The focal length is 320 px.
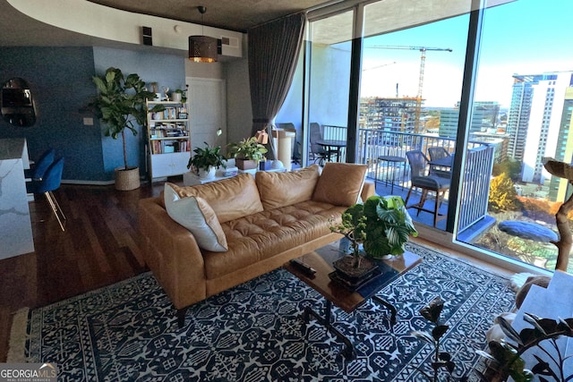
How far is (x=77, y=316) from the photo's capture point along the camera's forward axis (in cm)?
225

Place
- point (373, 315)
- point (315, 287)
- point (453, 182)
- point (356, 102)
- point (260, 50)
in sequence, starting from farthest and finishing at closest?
point (260, 50) → point (356, 102) → point (453, 182) → point (373, 315) → point (315, 287)

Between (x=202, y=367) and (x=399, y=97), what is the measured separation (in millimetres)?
3745

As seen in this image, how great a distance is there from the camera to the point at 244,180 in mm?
3059

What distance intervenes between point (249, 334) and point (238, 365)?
0.84 ft

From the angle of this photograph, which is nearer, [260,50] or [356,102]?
[356,102]

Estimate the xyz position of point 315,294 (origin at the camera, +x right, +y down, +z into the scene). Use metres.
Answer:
(0.23, 0.81, 2.54)

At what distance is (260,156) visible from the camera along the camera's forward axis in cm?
395

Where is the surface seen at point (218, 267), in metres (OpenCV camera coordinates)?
(-0.46, 0.52, 2.21)

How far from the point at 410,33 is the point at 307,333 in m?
3.57

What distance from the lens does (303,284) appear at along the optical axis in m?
2.66

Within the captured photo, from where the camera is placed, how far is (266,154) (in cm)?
562

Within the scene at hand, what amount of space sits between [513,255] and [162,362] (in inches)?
128

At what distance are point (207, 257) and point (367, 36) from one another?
3.45 m

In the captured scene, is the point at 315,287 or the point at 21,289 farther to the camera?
the point at 21,289

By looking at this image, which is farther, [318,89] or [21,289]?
[318,89]

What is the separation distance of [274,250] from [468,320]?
147cm

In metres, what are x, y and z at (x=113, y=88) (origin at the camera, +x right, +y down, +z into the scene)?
(-2.82, -1.68, 5.27)

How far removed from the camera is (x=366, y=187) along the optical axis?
136 inches

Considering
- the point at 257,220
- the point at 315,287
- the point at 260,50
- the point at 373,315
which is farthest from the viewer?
the point at 260,50

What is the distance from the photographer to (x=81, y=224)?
399 cm

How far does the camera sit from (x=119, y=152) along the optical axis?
5.86m

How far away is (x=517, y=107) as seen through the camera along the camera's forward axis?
2.98 metres
